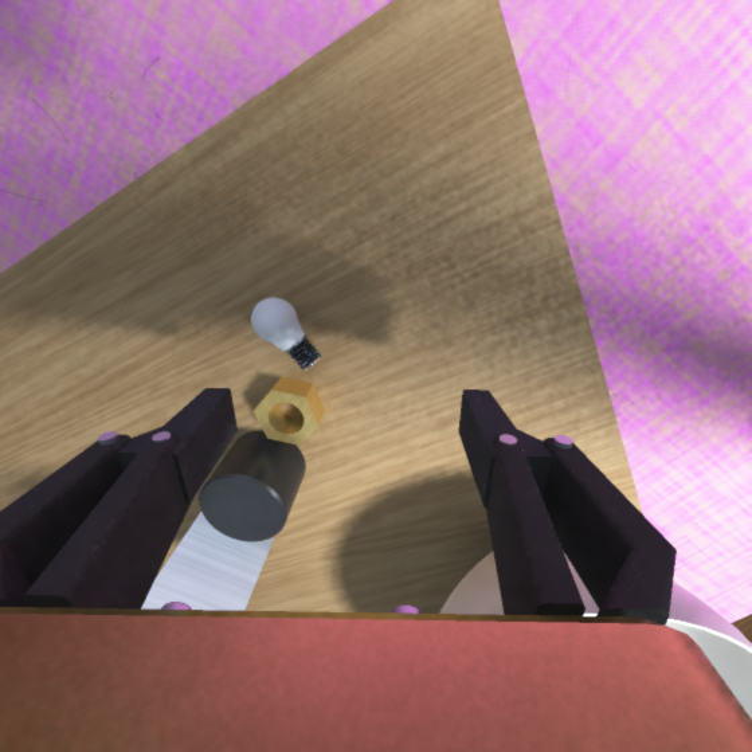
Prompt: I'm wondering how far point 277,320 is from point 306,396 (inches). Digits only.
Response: 2

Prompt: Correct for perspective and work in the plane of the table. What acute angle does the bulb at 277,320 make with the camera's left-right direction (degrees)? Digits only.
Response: 53

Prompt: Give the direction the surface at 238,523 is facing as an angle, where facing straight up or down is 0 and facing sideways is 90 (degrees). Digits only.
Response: 0

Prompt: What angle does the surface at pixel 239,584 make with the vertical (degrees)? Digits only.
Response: 0

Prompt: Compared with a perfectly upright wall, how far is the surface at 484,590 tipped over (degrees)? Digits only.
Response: 21

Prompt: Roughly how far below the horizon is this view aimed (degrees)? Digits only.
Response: 64

